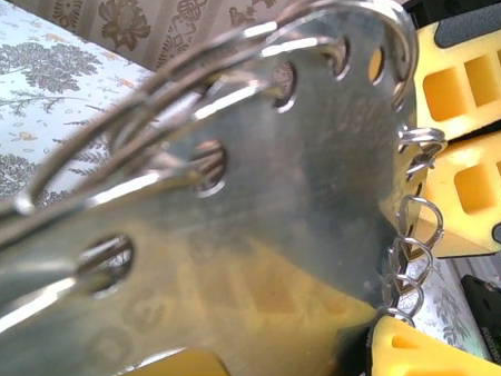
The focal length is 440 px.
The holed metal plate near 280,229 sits 4.0 centimeters from the gripper's fingertips.
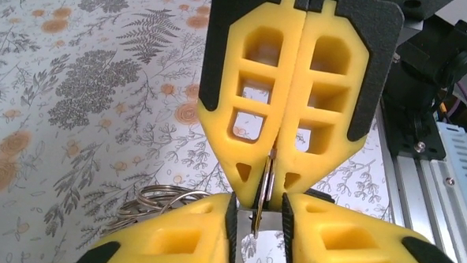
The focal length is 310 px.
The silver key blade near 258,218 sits 0.4 centimeters from the gripper's fingertips.
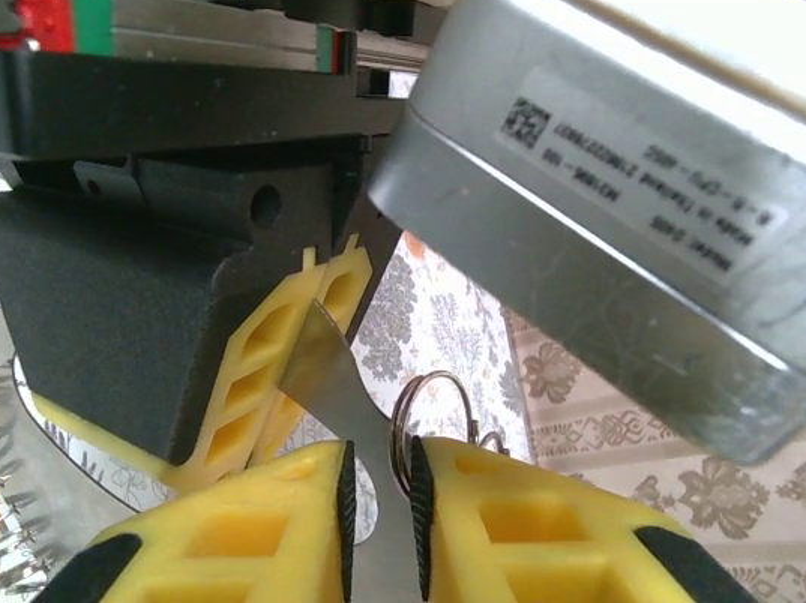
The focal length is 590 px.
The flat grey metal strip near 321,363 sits 2.0 centimeters from the gripper's fingertips.
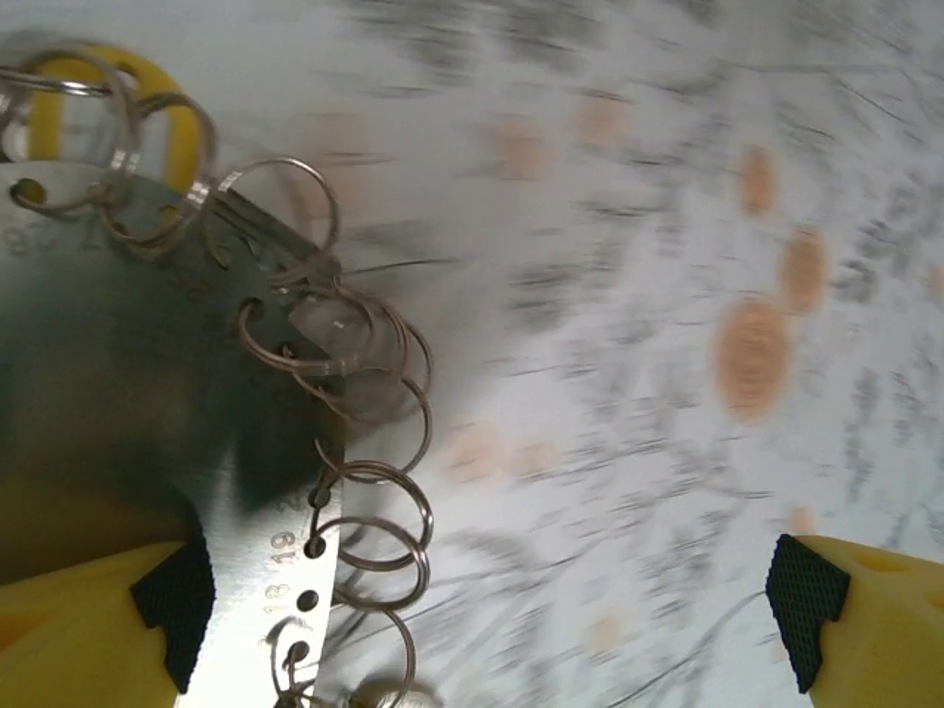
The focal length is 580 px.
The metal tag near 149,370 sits 6.3 centimeters from the gripper's fingertips.
